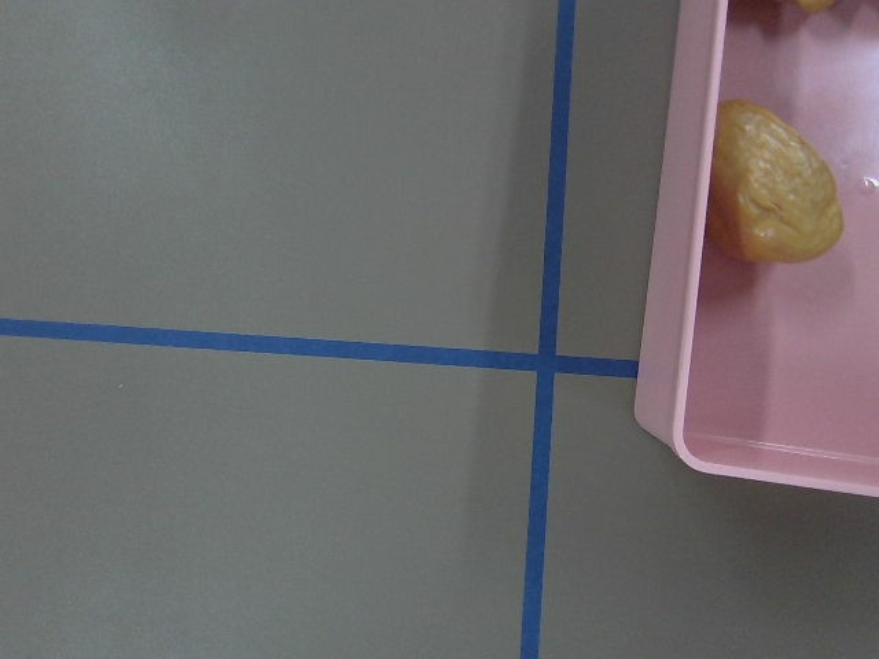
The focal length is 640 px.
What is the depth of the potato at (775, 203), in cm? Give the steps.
True size ≈ 7.2 cm
Opposite edges: (775, 116), (775, 261)
Apparent size = 261 − 116 = 145 px
Depth = focal length × true size ÷ apparent size = 640 × 7.2 ÷ 145 = 31.8 cm
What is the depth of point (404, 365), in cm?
36.9
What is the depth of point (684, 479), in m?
0.356
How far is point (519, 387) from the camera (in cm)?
36.4
